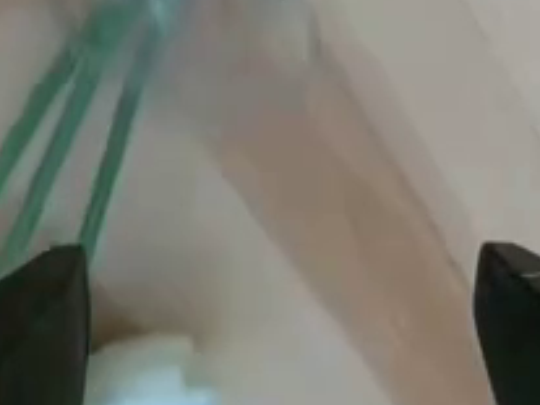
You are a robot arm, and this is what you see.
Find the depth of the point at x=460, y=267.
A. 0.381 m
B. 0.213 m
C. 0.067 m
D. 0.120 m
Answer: B
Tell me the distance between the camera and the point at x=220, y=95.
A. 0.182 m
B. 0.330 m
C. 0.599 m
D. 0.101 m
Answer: A
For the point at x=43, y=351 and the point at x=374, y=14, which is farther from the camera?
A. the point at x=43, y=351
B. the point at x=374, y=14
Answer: B
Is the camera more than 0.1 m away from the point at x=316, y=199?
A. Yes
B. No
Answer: A
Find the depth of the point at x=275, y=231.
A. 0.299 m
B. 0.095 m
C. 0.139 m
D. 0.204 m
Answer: D
